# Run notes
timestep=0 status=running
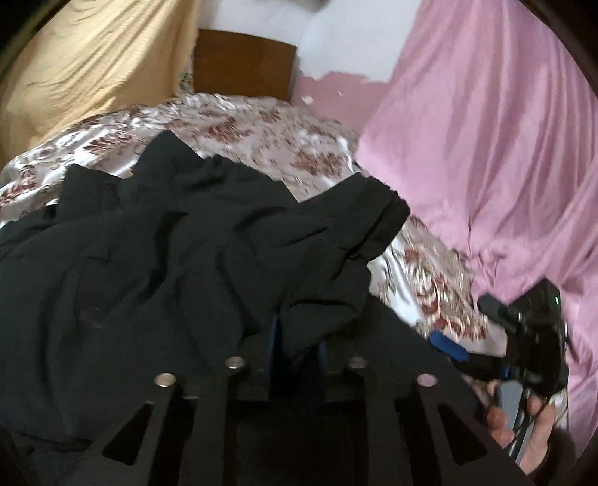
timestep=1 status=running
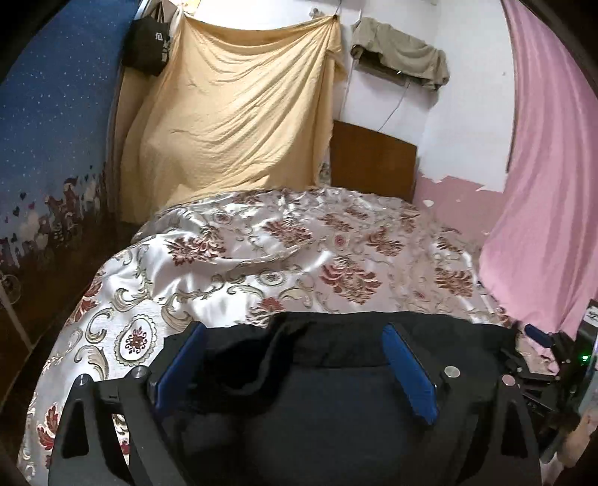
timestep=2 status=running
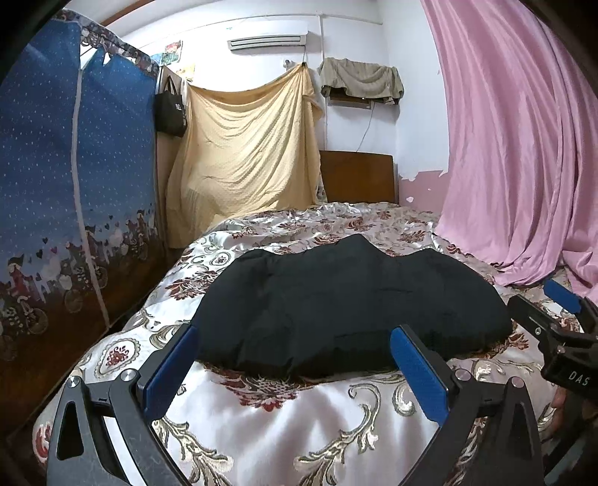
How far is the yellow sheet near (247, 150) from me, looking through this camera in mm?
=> about 1606 mm
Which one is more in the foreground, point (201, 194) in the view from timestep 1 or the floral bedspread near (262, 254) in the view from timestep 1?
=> the floral bedspread near (262, 254) in the view from timestep 1
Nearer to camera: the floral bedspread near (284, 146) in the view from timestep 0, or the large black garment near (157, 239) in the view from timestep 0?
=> the large black garment
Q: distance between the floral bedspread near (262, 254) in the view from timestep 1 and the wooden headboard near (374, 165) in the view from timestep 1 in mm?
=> about 1357 mm
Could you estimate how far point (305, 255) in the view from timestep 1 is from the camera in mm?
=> about 567 mm
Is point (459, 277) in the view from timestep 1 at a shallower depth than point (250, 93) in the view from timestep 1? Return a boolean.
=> true
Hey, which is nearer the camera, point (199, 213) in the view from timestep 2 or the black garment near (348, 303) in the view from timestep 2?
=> the black garment near (348, 303) in the view from timestep 2
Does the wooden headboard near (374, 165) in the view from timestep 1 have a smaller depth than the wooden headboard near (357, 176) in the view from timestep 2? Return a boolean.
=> true
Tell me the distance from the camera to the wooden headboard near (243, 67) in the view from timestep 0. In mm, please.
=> about 1077 mm
